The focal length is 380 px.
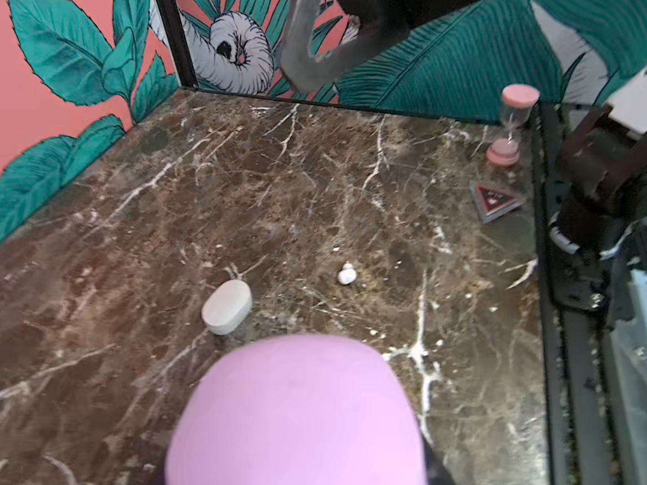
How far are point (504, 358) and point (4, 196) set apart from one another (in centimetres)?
71.7

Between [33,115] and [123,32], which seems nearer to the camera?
[33,115]

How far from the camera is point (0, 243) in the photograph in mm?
532

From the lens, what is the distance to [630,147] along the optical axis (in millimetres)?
356

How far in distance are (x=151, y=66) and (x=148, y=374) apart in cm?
64.0

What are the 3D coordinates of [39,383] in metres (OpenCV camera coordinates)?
(-0.303, 0.139, 0.398)

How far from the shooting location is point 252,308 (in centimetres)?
44.6

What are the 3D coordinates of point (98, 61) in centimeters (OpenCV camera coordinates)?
(-42.3, -31.8, 65.3)

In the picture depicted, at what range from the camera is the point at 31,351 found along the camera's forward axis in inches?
16.62

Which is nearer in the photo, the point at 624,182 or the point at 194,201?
the point at 624,182

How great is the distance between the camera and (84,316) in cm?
44.8

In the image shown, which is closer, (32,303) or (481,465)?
(481,465)

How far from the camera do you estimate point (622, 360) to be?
1.284 ft

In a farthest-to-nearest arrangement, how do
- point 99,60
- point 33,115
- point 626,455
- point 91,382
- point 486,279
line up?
point 99,60, point 33,115, point 486,279, point 91,382, point 626,455

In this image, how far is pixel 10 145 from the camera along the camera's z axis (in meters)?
0.549

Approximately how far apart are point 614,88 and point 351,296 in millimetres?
559

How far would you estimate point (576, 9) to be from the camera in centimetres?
57.2

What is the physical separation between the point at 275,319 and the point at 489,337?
0.224 meters

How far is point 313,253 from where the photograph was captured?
19.43 inches

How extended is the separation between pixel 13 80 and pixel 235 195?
0.379m

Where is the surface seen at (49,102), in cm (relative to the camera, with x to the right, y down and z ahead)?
(-46.2, -22.1, 58.6)

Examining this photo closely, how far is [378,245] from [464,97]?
15.11 inches

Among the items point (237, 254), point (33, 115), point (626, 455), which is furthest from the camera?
point (33, 115)
